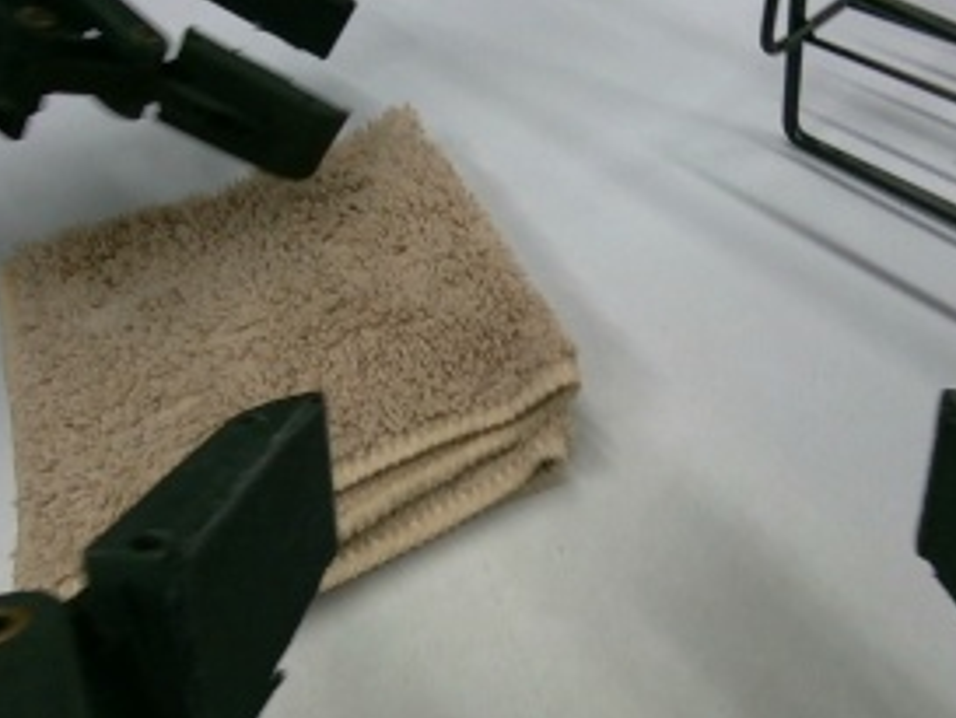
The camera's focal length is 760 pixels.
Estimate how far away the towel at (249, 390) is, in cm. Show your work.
True size ≈ 12.8 cm
Edge pixels: (18, 476), (530, 286)
Size in the image = √((530 − 18)² + (476 − 286)²) = 546 px
Depth = focal length × true size ÷ size in the image = 760 × 12.8 ÷ 546 = 17.8 cm
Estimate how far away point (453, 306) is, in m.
0.179
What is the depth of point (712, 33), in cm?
25.4
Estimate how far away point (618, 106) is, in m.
0.240
